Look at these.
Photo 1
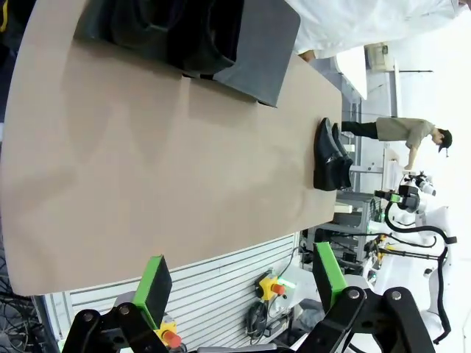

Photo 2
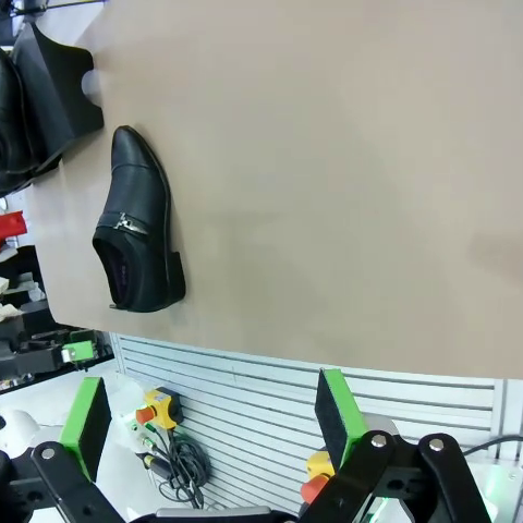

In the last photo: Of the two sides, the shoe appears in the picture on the left.
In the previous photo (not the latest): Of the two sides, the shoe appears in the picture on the right.
